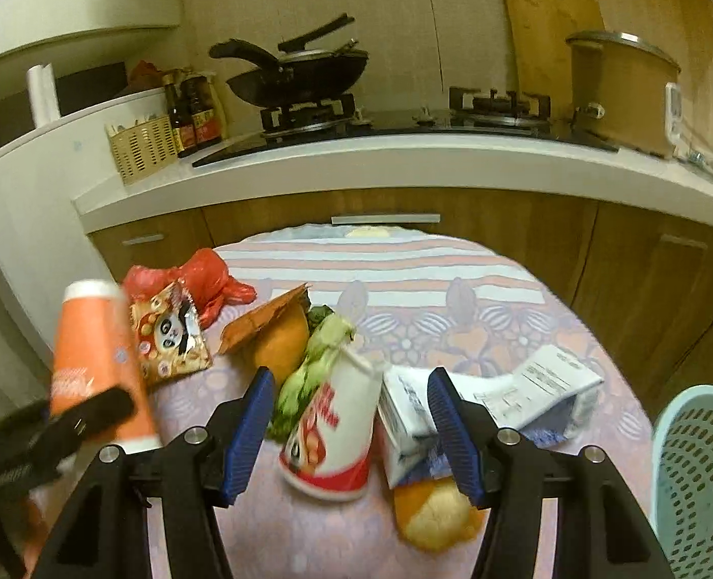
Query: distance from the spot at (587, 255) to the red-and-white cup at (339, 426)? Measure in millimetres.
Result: Roughly 428 mm in a straight line.
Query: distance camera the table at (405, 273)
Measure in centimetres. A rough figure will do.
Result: It's 31 cm away.
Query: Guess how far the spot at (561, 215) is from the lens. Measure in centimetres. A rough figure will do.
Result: The camera is 34 cm from the spot at (561, 215).
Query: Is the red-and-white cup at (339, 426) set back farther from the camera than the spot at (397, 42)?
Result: No
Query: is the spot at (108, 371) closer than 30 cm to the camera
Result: Yes
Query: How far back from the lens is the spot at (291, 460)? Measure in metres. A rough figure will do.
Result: The depth is 0.13 m.
